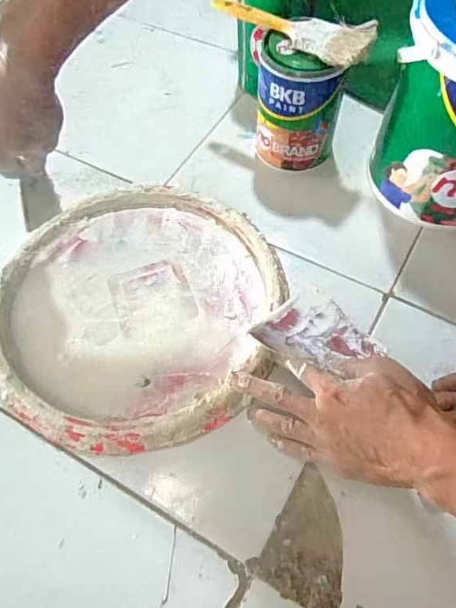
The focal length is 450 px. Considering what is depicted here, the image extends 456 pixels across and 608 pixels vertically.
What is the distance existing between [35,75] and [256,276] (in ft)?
0.882

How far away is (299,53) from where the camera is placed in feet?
1.569

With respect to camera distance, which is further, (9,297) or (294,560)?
(9,297)

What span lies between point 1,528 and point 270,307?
1.278 ft

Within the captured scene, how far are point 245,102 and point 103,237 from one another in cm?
29.0

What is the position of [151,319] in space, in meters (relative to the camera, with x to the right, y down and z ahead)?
(-0.081, 0.017, 0.473)

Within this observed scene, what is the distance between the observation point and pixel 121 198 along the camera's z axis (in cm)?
53.7

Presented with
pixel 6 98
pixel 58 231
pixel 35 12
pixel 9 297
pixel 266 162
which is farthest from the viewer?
pixel 266 162

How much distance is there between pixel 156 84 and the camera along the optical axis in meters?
0.662

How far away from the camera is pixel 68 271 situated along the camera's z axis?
0.499 meters

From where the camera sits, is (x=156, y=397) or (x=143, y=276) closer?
(x=156, y=397)

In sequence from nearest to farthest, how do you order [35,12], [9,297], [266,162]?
1. [35,12]
2. [9,297]
3. [266,162]

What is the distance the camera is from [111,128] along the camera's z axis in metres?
0.610

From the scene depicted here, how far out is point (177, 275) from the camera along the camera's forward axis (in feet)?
1.636

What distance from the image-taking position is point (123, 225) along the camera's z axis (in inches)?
21.02

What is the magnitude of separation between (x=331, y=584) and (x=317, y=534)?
3.7cm

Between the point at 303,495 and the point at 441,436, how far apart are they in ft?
0.462

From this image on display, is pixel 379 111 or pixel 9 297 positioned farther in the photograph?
pixel 379 111

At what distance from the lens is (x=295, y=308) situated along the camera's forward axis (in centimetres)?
44.6

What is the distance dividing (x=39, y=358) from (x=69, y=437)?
0.292ft

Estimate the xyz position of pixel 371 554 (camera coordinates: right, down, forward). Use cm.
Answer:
(11.6, 20.4, 35.6)

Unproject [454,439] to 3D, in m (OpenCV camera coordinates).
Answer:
(0.147, 0.088, 0.287)

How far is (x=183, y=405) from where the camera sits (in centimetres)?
41.9
